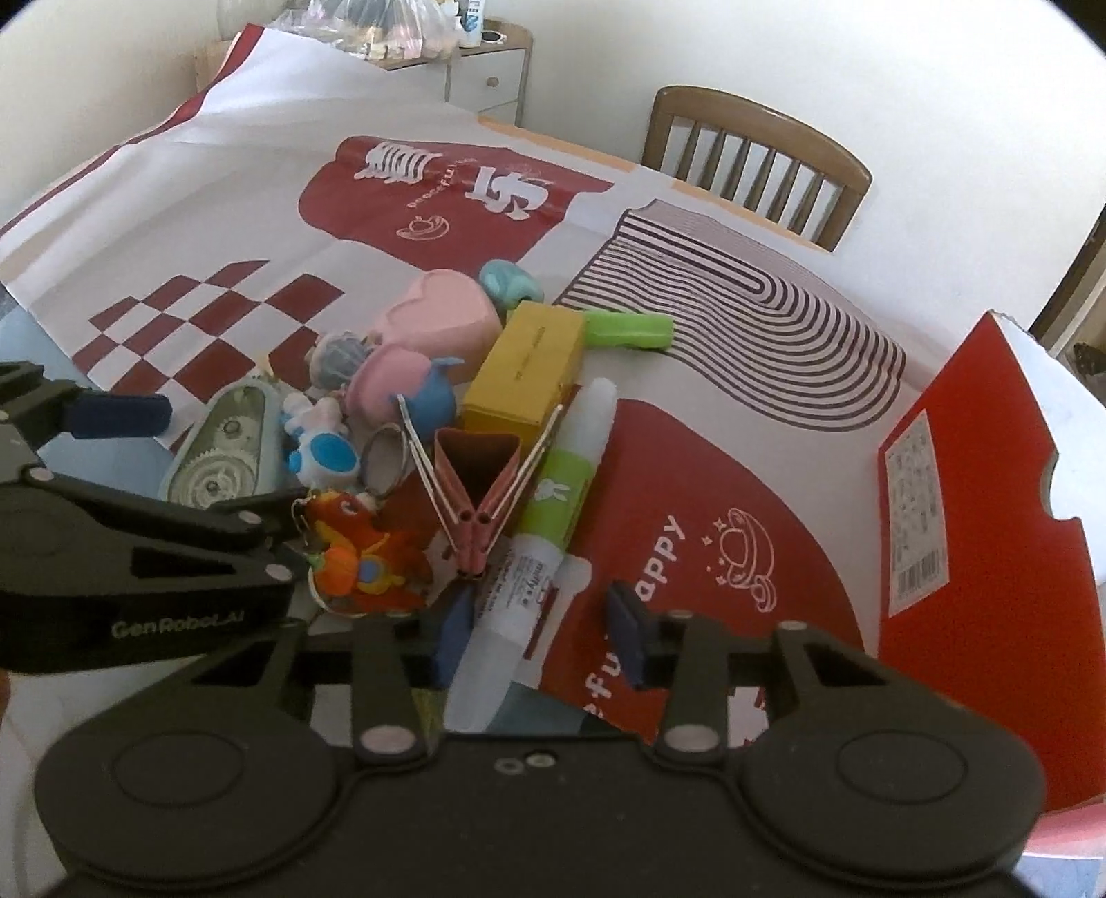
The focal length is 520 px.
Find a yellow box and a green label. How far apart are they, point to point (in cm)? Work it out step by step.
Yellow box: pixel (527, 372), depth ≈ 19.4 cm
Green label: pixel (562, 484), depth ≈ 17.7 cm
Difference across the image ≈ 4.4 cm
Depth difference = 19.4 − 17.7 = 1.7 cm
Straight-line distance = √(difference across the image² + depth difference²) = √(4.4² + 1.7²) = 4.7 cm
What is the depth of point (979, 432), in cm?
15.5
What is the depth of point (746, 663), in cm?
8.4
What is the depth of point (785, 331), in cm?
28.8
